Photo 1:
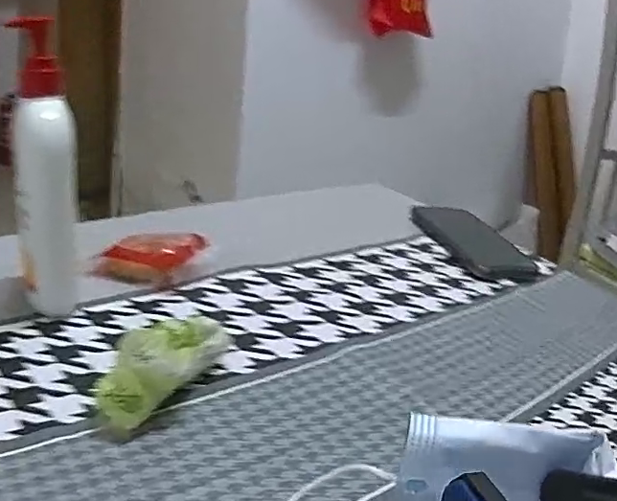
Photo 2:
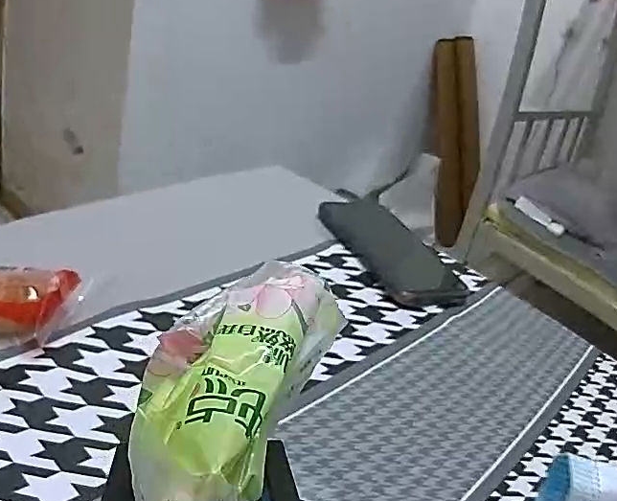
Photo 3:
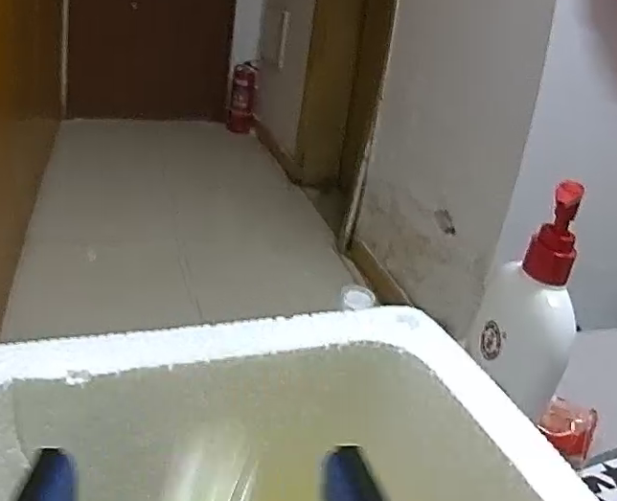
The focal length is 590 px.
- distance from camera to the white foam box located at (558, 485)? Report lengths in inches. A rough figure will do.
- 6 inches.
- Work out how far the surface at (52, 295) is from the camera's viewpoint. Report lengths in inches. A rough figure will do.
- 69 inches.
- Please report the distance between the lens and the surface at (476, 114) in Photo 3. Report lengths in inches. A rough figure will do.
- 60 inches.
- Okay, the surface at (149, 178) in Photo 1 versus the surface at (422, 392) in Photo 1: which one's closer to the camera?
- The surface at (422, 392) in Photo 1.
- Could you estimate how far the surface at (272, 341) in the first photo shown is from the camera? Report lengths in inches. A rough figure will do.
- 15 inches.
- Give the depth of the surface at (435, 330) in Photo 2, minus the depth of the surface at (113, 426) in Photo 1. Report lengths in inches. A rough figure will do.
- 7 inches.
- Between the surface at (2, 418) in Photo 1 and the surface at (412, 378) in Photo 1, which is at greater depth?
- The surface at (412, 378) in Photo 1.
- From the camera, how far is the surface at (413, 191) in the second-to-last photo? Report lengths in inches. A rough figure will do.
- 86 inches.
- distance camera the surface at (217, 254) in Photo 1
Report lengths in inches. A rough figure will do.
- 20 inches.
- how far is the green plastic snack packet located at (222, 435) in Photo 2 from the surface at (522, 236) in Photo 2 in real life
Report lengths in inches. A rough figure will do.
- 59 inches.
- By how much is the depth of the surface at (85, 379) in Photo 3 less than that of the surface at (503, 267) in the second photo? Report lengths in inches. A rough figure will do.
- 54 inches.
